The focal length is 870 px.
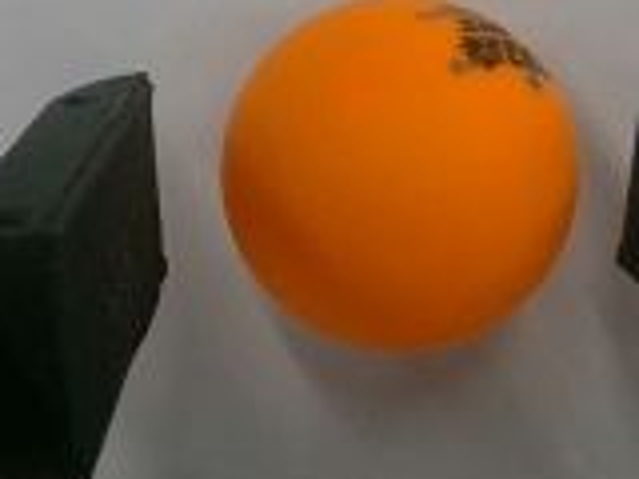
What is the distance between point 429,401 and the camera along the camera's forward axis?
121 mm

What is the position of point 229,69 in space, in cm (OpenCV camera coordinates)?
(-1.3, -2.4, 12.3)

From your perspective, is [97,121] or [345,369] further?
[345,369]

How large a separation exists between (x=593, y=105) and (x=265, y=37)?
47 millimetres

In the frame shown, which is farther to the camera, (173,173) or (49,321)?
(173,173)

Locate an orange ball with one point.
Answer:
[401,169]

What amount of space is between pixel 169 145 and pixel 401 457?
54 mm

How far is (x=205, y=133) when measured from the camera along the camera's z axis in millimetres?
123

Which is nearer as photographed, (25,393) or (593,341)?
(25,393)

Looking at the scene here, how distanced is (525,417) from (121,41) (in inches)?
3.04

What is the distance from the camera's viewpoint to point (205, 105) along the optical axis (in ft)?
0.404

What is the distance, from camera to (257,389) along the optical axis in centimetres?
12.3

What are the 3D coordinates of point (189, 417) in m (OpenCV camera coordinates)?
(-0.018, 0.024, 0.124)

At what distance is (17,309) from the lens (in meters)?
0.070

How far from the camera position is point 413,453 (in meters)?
0.121

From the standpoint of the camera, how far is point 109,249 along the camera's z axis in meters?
0.082

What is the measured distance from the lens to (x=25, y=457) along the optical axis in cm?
7.6

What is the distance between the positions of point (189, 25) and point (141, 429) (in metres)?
0.057
